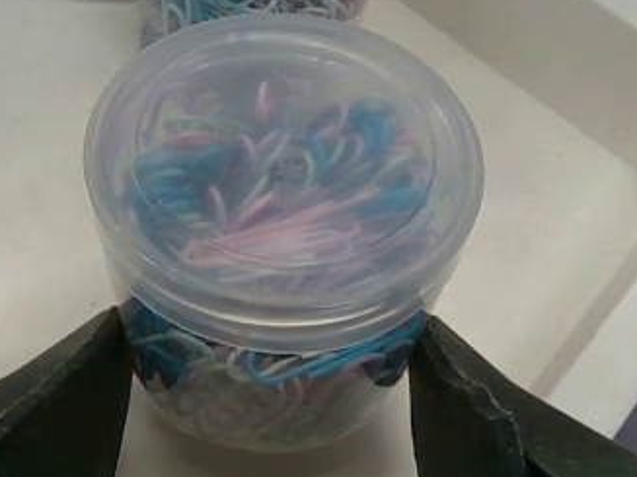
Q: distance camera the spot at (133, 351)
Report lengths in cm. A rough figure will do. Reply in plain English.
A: The camera sees the spot at (133, 351) at a depth of 14cm.
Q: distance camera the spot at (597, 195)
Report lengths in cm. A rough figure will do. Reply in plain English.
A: The camera sees the spot at (597, 195) at a depth of 21cm.
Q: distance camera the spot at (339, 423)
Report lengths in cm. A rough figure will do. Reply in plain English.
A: The camera sees the spot at (339, 423) at a depth of 13cm.
